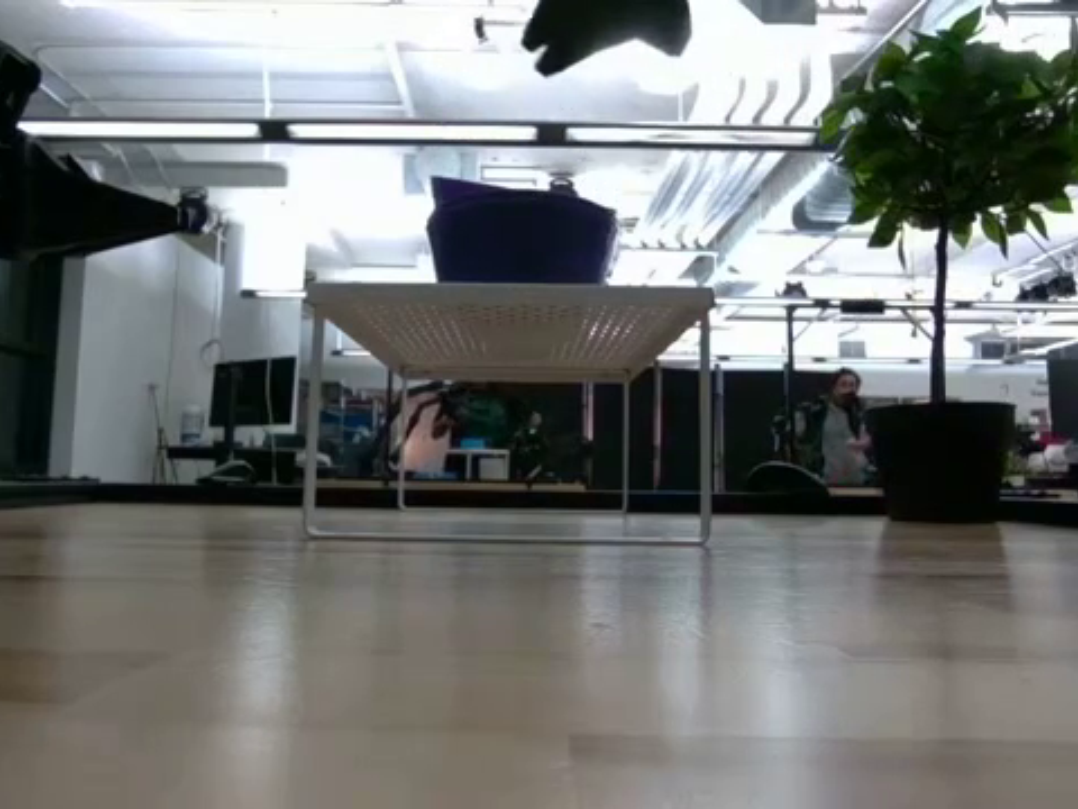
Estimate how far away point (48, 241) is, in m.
0.381
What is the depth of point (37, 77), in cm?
41.7
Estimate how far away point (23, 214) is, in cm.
37.3
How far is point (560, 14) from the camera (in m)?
0.431
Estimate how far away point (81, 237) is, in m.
0.389
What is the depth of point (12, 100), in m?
0.409
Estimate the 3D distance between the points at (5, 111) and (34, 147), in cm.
6.3
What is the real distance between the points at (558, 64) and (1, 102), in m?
0.320
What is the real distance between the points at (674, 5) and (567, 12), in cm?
10.3
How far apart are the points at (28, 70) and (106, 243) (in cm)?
10.0
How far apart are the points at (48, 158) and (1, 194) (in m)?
0.031
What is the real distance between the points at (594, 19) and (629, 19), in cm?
2.3
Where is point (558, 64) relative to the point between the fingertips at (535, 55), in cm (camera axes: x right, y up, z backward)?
1.5, -0.2, -0.9
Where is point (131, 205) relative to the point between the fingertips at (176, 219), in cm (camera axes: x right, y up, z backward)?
-1.3, 0.1, 2.4
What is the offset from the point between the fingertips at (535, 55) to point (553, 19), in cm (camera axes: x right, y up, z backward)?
1.0, 0.9, 2.6
